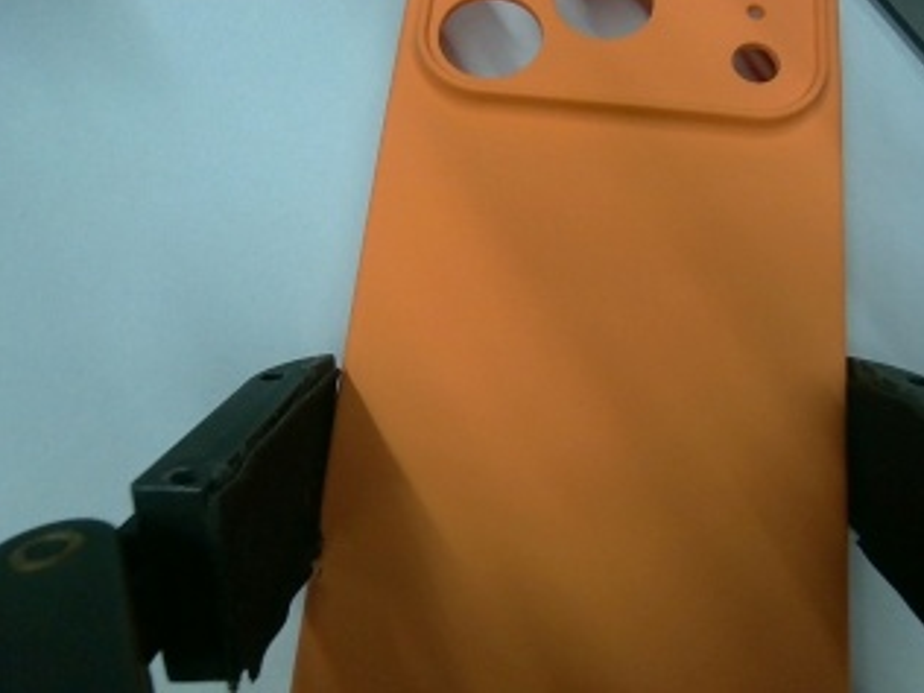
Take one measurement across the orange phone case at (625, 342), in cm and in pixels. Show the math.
Real size ≈ 6.4 cm
Edge pixels: (349, 342), (843, 342)
Size in pixels = 843 − 349 = 494 px
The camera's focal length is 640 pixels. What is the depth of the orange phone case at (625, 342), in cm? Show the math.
Depth = focal length × real size / size in pixels = 640 × 6.4 / 494 = 8.3 cm
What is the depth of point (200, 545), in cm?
5.7
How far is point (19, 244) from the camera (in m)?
0.112
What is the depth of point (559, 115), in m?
0.088
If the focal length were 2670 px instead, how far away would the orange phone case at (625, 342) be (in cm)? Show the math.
Depth = focal length × real size / size in pixels = 2670 × 6.4 / 494 = 34.6 cm
